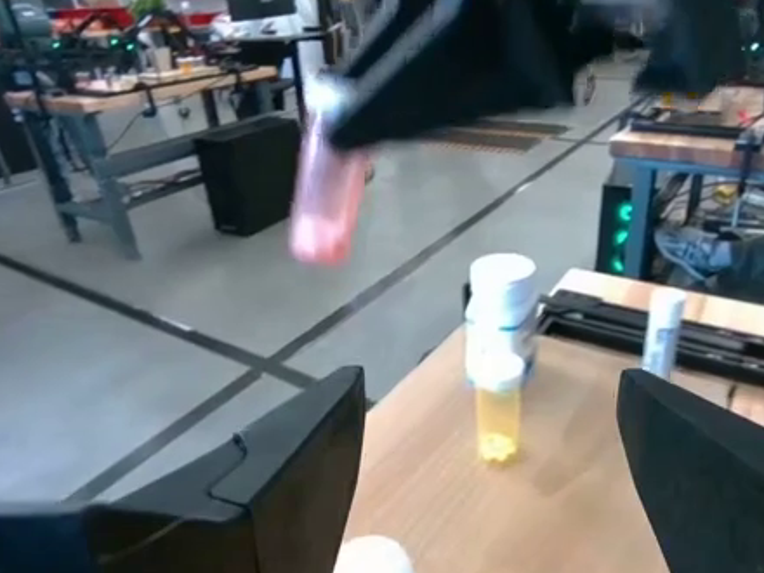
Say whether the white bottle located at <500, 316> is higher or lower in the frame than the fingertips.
higher
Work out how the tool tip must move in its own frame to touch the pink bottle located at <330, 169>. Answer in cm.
left 5.5 centimeters, then up 3.0 centimeters, then forward 11.2 centimeters
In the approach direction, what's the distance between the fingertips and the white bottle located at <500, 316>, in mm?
roughly 225 millimeters
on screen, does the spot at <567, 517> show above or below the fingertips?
below
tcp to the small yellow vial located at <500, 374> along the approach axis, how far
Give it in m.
roughly 0.167 meters
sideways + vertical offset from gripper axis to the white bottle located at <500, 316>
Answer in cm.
right 1.9 centimeters, then down 7.3 centimeters
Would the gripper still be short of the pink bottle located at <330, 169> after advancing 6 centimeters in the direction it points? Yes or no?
yes
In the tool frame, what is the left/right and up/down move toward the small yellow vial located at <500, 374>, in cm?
right 1.5 centimeters, then down 8.2 centimeters
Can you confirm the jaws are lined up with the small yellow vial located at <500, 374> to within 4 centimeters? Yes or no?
no
